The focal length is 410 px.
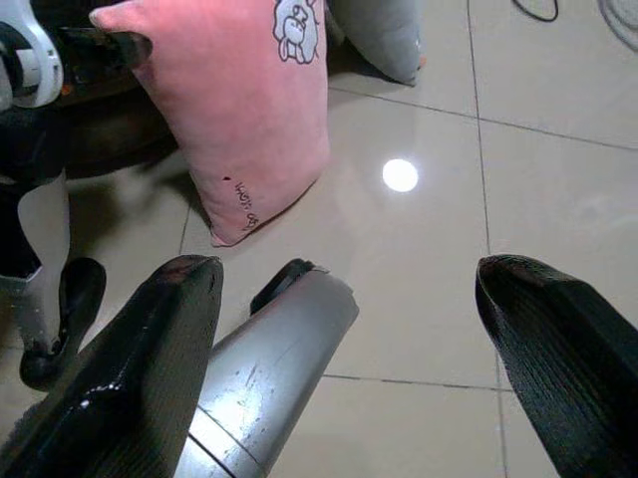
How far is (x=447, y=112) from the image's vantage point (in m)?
0.874

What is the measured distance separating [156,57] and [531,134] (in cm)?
81.4

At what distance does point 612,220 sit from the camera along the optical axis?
34.09 inches

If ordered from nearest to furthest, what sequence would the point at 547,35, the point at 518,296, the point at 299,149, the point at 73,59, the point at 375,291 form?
the point at 518,296 < the point at 73,59 < the point at 299,149 < the point at 375,291 < the point at 547,35

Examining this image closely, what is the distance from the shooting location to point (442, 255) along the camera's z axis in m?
0.755

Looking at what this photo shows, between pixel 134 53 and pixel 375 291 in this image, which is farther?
pixel 375 291

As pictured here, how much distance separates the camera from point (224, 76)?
0.436 meters

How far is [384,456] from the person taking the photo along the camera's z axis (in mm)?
616

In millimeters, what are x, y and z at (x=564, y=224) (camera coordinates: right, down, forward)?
(519, -22, 840)

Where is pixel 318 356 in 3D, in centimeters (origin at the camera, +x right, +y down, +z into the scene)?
(0.1, 7.0, 23.4)

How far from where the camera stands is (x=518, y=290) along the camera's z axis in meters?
0.081

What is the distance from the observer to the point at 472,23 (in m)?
0.979

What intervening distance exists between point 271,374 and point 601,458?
0.157 m

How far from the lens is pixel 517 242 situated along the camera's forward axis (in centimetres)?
80.2

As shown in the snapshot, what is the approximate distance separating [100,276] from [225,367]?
52.9 centimetres

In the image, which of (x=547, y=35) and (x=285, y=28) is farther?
(x=547, y=35)

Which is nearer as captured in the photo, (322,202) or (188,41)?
(188,41)

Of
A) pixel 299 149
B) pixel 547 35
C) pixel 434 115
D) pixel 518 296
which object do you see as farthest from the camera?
pixel 547 35

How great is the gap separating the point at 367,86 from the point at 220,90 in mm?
495

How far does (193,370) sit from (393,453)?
2.089ft

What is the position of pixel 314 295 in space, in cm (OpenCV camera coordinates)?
(-0.1, 4.2, 28.3)

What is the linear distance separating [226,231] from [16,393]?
373 millimetres

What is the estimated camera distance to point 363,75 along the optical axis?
2.846ft
